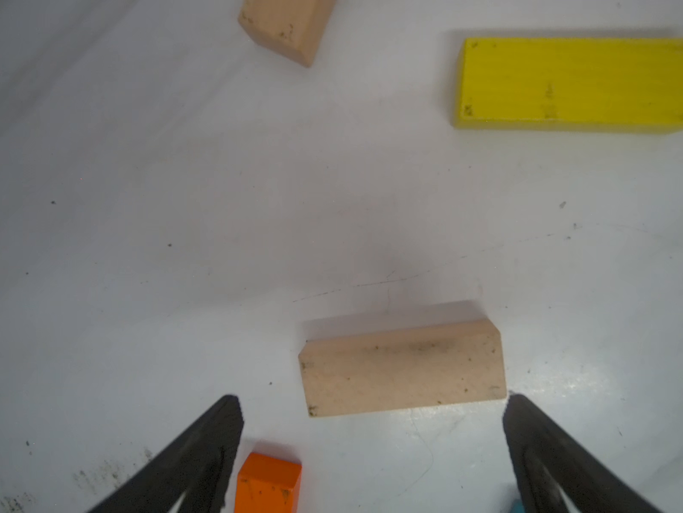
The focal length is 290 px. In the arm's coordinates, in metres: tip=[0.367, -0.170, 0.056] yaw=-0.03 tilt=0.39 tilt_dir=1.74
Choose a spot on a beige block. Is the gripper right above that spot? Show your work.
Beige block: at (433, 366)
Where the gripper would land: (379, 366)
Error right in the image ≈ 0.023 m
Error up in the image ≈ 0.001 m
Image right, in the arm's axes = (cos(yaw), sin(yaw)) = (cos(-0.03), sin(-0.03)) = (1.000, -0.030)
Image up, in the arm's axes = (-sin(yaw), cos(yaw)) = (0.030, 1.000)
Move = error right × image right + error up × image up = 0.023 × (1.000, -0.030) + 0.001 × (0.030, 1.000) = (0.023, 0.000) m
New position = tip + move = (0.367, -0.170) + (0.023, 0.000) = (0.390, -0.170) m
Distance to move = √(0.023² + 0.000²) = 0.023 m
Lined up (within 0.02 m)? 0.023 ≥ 0.02, so no
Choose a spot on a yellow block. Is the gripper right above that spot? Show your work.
Yellow block: at (532, 84)
Where the gripper would land: (379, 366)
Error right in the image ≈ 0.058 m
Error up in the image ≈ 0.107 m
Image right, in the arm's axes = (cos(yaw), sin(yaw)) = (cos(-0.03), sin(-0.03)) = (1.000, -0.030)
Image up, in the arm's axes = (-sin(yaw), cos(yaw)) = (0.030, 1.000)
Move = error right × image right + error up × image up = 0.058 × (1.000, -0.030) + 0.107 × (0.030, 1.000) = (0.061, 0.105) m
New position = tip + move = (0.367, -0.170) + (0.061, 0.105) = (0.428, -0.065) m
Distance to move = √(0.061² + 0.105²) = 0.121 m
Lined up (within 0.02 m)? 0.121 ≥ 0.02, so no
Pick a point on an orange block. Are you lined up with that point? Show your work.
Orange block: at (268, 487)
Where the gripper would land: (379, 366)
Error right in the image ≈ -0.054 m
Error up in the image ≈ -0.059 m
Image right, in the arm's axes = (cos(yaw), sin(yaw)) = (cos(-0.03), sin(-0.03)) = (1.000, -0.030)
Image up, in the arm's axes = (-sin(yaw), cos(yaw)) = (0.030, 1.000)
Move = error right × image right + error up × image up = -0.054 × (1.000, -0.030) + (-0.059) × (0.030, 1.000) = (-0.056, -0.057) m
New position = tip + move = (0.367, -0.170) + (-0.056, -0.057) = (0.311, -0.227) m
Distance to move = √((-0.056)² + (-0.057)²) = 0.080 m
Lined up (within 0.02 m)? 0.080 ≥ 0.02, so no
